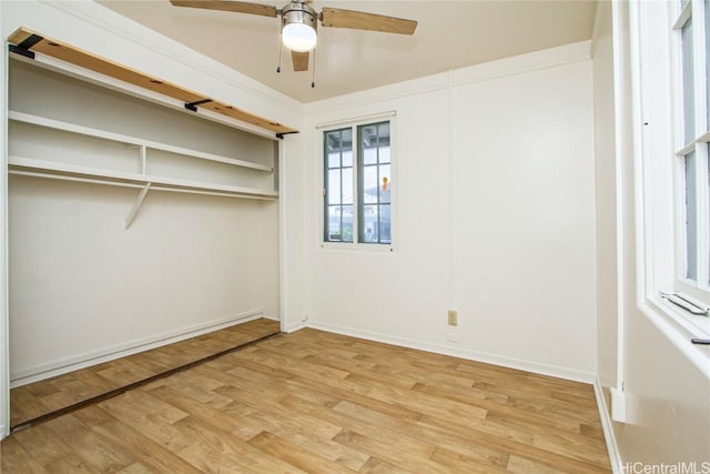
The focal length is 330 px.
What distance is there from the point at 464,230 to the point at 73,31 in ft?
10.2

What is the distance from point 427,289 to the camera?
10.3 feet

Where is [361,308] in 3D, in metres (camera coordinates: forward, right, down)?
(3.51, 0.06, 0.75)

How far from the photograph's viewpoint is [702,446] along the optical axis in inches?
28.5

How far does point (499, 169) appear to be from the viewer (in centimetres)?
279

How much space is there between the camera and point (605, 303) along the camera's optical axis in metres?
2.03

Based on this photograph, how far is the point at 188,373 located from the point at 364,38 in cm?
292

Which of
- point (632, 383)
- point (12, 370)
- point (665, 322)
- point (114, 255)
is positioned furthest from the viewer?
point (114, 255)

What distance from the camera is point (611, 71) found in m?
1.61

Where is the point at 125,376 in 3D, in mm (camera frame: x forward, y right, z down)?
(2506, -1733, 1057)

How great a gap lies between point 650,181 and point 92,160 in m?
3.51

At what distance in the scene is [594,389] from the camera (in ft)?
7.79

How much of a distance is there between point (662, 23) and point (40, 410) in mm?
3588

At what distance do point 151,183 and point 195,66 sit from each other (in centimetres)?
103

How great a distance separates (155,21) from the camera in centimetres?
230

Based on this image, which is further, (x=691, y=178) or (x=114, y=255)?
(x=114, y=255)

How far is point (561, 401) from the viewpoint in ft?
7.24

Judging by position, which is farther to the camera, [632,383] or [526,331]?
[526,331]

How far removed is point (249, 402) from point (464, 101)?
2.93 meters

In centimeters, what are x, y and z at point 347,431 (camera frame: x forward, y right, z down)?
(188, -4, 110)

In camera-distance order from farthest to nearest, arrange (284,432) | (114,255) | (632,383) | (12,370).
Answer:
(114,255) → (12,370) → (284,432) → (632,383)

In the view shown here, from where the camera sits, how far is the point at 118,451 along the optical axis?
1691 mm

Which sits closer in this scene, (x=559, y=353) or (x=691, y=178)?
(x=691, y=178)
